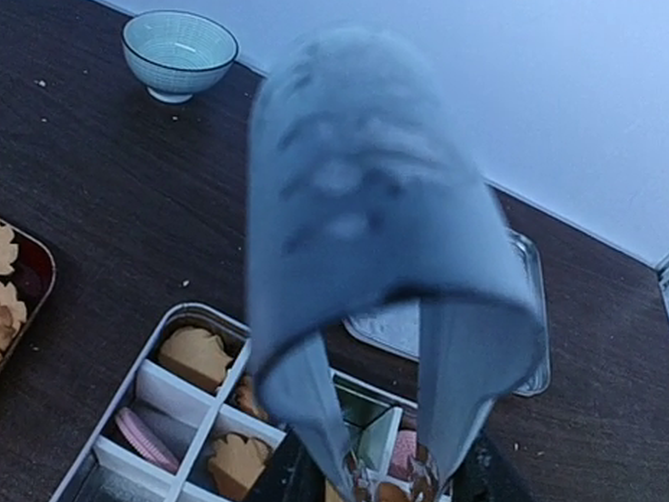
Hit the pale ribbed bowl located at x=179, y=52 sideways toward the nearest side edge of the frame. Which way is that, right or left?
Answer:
left
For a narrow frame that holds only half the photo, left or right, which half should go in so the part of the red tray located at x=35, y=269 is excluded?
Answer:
right
